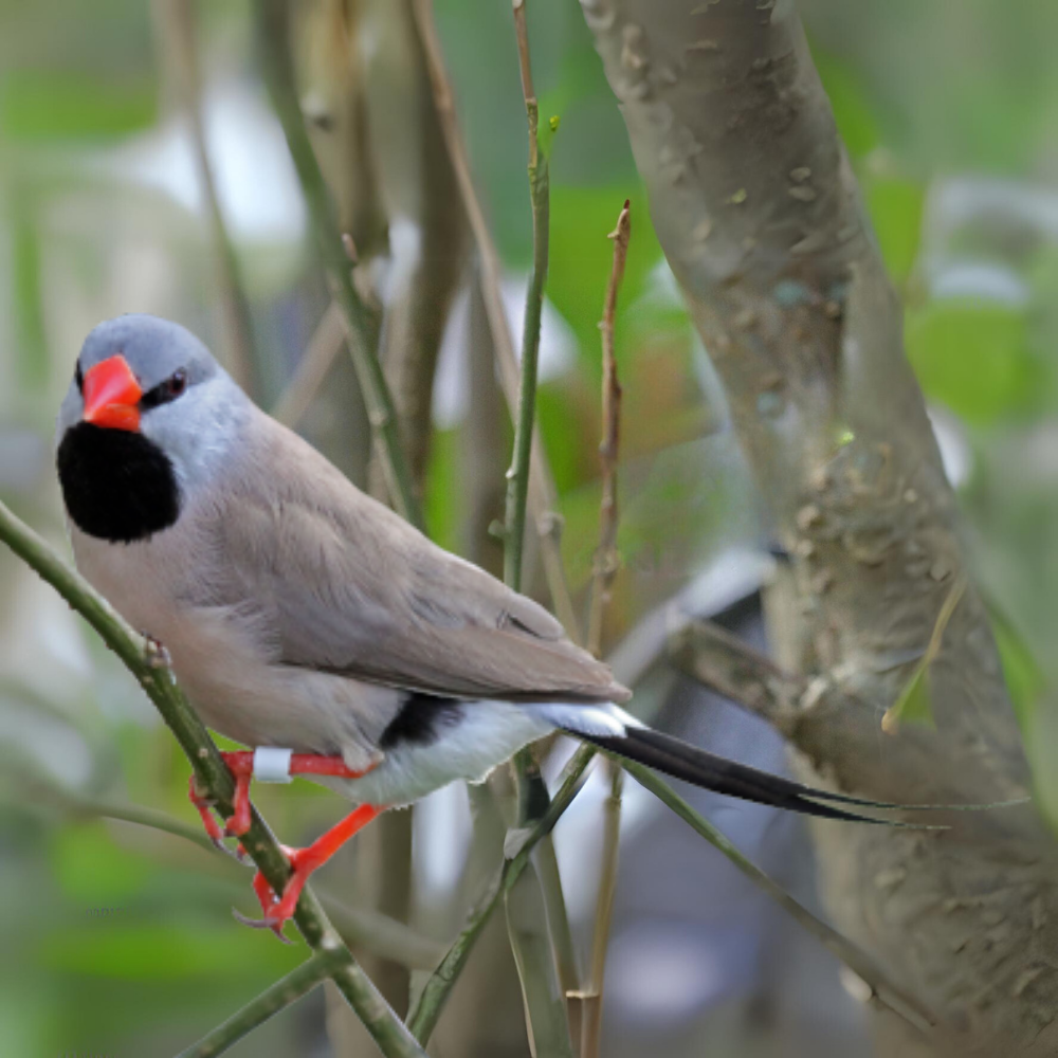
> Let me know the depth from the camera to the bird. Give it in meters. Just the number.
0.249
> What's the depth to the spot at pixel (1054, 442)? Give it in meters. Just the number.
0.294
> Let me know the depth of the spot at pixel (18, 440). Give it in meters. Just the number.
0.291
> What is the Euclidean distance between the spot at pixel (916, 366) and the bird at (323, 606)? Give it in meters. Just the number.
0.105
